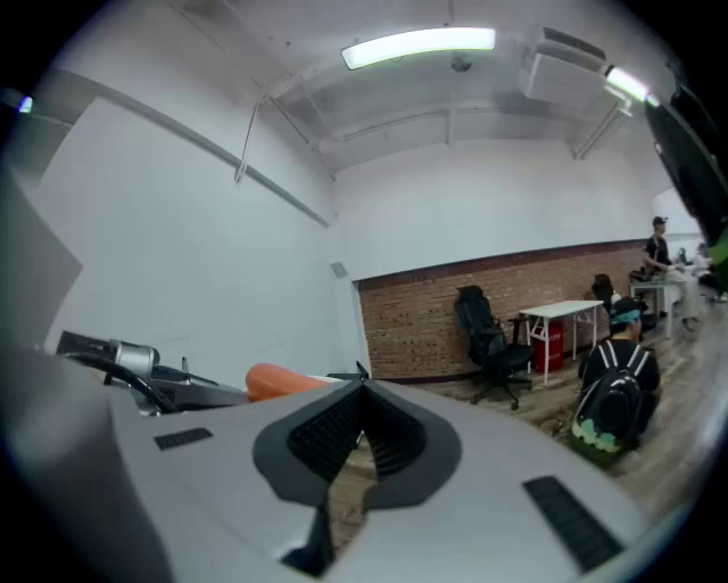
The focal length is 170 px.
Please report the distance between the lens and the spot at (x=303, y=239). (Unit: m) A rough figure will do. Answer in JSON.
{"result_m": 1.54}
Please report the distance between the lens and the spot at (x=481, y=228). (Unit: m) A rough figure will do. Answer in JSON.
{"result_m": 1.67}
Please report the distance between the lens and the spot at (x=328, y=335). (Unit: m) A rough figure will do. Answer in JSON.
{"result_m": 1.74}
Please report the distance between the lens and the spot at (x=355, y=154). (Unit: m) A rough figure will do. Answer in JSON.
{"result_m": 1.96}
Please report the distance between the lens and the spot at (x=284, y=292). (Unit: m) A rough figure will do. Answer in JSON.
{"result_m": 1.24}
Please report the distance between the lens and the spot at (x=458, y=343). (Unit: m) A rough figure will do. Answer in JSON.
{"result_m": 1.84}
